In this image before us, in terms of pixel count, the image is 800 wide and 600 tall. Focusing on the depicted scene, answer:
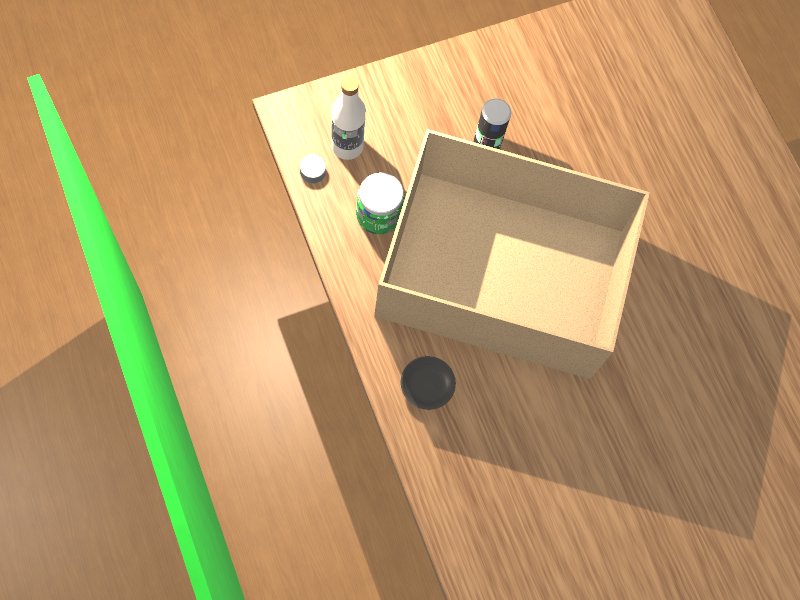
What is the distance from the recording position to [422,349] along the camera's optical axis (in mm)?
1990

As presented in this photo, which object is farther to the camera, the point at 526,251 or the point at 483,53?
the point at 483,53

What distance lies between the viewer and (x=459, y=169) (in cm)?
203.8

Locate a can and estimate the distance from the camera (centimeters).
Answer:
(493, 123), 199.9 centimeters

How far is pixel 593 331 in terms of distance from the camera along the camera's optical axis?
2.018 m

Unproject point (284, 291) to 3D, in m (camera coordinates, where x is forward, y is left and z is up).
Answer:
(2.872, 0.296, 0.022)

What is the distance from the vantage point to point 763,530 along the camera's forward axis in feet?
6.309

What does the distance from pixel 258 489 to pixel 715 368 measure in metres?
1.189

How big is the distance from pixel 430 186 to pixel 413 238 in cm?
11.0

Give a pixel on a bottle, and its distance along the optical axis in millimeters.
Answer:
(348, 120), 1964 millimeters

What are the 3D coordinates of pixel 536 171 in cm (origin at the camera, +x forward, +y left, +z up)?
(196.3, -23.9, 22.5)

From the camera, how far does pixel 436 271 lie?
6.683ft

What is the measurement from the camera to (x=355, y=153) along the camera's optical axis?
2086 millimetres

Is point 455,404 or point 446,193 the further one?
point 446,193

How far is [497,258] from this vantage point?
6.735 ft

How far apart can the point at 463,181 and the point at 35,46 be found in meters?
1.554

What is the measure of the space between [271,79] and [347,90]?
1235 millimetres

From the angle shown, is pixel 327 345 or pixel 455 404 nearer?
pixel 455 404

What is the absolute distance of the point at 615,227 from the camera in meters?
2.078
